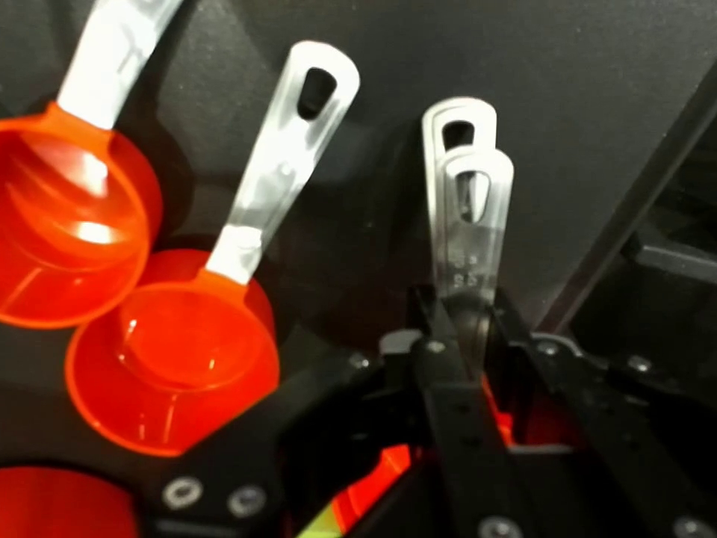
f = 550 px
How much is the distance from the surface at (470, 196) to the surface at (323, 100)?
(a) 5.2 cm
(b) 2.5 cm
(a)
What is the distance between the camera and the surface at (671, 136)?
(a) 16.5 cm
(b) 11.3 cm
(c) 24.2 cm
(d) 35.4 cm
(a)
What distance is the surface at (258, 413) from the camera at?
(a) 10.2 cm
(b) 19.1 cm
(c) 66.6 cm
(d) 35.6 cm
(a)
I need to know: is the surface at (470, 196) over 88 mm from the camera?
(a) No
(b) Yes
(b)
